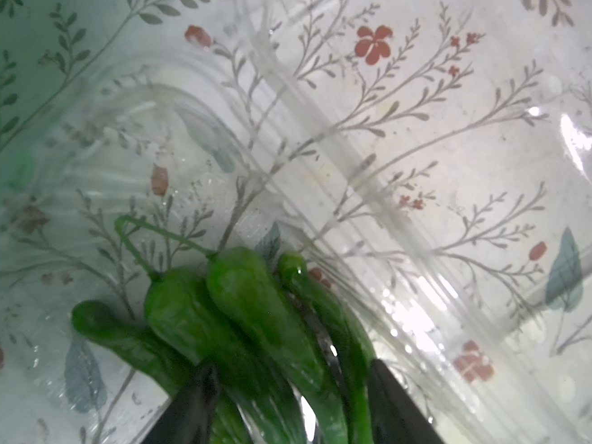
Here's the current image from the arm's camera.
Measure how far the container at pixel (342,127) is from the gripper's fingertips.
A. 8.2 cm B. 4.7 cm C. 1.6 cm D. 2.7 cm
A

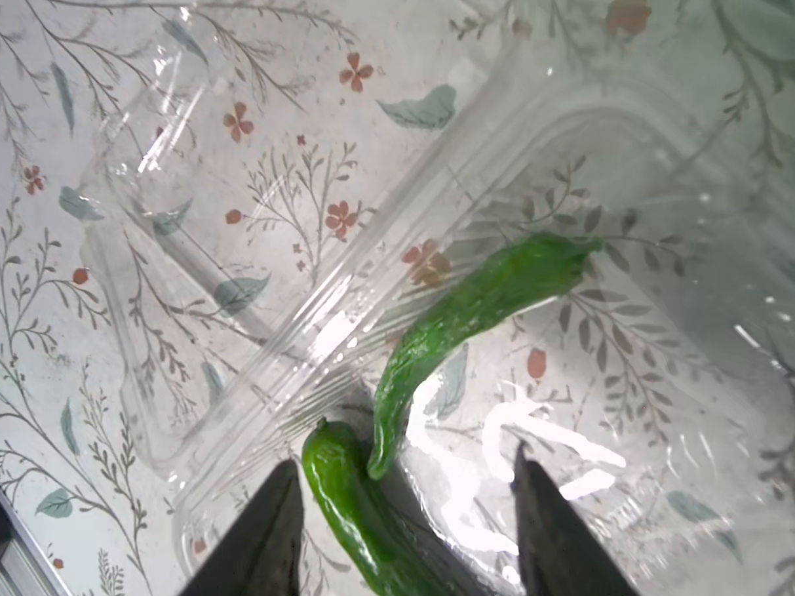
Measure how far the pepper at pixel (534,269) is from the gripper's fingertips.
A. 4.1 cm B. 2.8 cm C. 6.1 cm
C

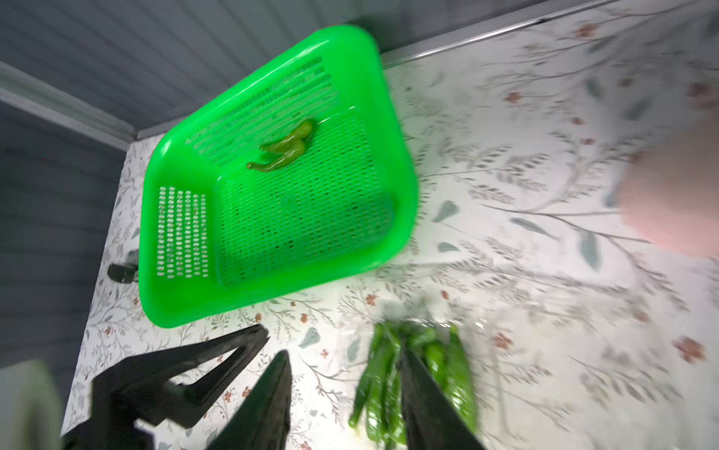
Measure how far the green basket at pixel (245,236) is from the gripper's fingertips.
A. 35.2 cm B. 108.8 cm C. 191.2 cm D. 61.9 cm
A

